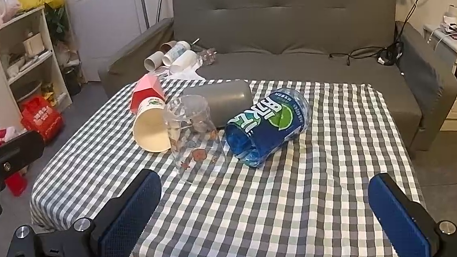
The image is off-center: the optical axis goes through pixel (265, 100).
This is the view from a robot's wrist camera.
Using a camera-centered coordinate system with x right, y down, z forward, where is the blue bottle, in inches?
Answer:
(0.5, 0.9, 12.2)
Give me the signed offset of the paper cup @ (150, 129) from the camera along each of the axes x right, y down, z forward, in inches.
Answer:
(-6.8, 1.7, 13.4)
